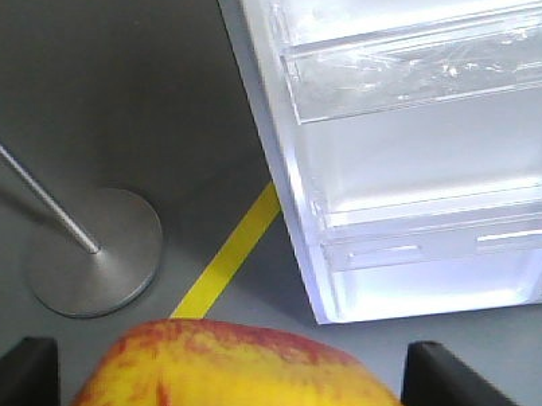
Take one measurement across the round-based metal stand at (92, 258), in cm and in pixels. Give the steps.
Actual size ≈ 26.9 cm
Endpoints: (35, 293), (158, 218)
Apparent size = √((158 − 35)² + (293 − 218)²) = 144 px
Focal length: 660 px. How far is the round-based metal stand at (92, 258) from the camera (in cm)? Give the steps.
Depth = focal length × actual size ÷ apparent size = 660 × 26.9 ÷ 144 = 123.3 cm
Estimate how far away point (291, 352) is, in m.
0.10
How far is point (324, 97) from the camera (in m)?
0.47
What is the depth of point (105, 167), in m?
1.40
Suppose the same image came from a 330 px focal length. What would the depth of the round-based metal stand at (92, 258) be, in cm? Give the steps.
Depth = focal length × actual size ÷ apparent size = 330 × 26.9 ÷ 144 = 61.6 cm
